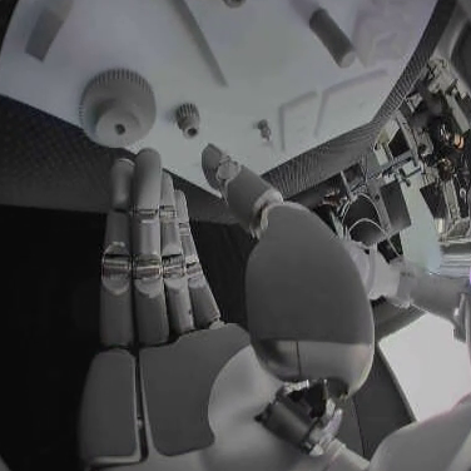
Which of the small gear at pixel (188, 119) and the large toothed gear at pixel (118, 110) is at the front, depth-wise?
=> It looks like the large toothed gear is nearer.
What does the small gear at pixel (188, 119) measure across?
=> Around 0.9 in across.
